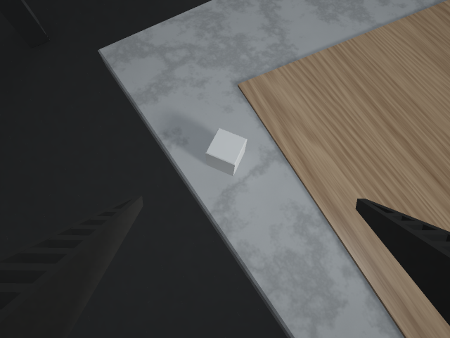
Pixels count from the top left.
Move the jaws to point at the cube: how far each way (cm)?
1.3 cm to the left and 0.7 cm up, then it's aligned.
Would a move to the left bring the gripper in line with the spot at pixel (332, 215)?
no
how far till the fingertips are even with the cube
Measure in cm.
Close to 7.7 cm.
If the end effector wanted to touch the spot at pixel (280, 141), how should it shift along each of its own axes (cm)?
Head 3.6 cm to the right, 0.8 cm up and 11.1 cm forward.
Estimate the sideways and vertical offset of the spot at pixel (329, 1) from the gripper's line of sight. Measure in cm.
11.1 cm to the right and 15.4 cm up, then it's aligned.
